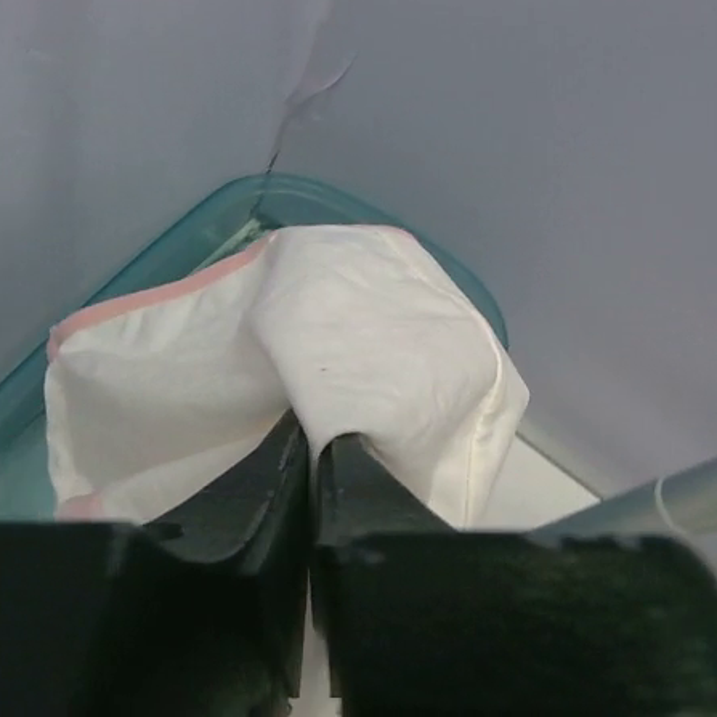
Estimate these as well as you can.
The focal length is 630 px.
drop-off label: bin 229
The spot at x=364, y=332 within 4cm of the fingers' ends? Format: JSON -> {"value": true}
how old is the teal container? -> can't tell its age from a photo.
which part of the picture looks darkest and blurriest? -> the bottom of the frame, where the gripper's jaws are dark and out of focus.
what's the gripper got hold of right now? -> it's pinching a white cloth with pinkish edging.
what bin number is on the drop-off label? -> bin 229
